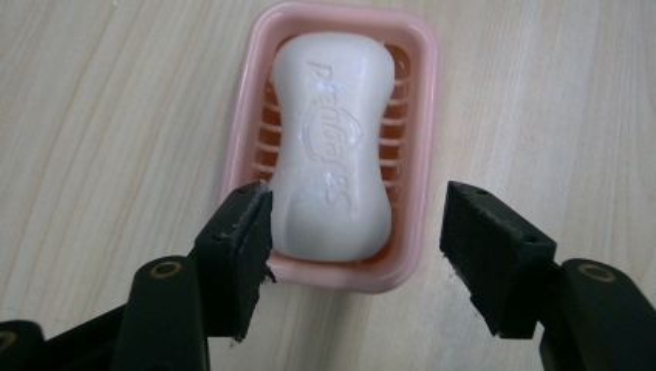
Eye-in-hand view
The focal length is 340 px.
Measured in 3D, the distance from the spot at pixel x=123, y=14 to the pink soap dish at x=424, y=93 is 17.2 cm.
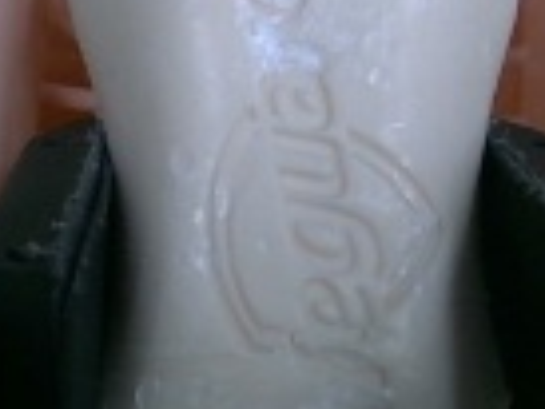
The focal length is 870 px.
Measured in 3D, the distance from the spot at pixel x=352, y=256 to the spot at pixel x=316, y=192 is 0.6 cm.
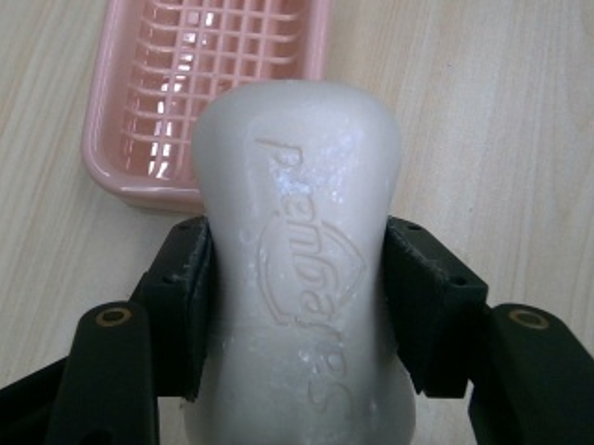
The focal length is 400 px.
Measured in 3D, the distance from the dish at x=210, y=84 to the spot at pixel x=140, y=323 is 12.6 cm.
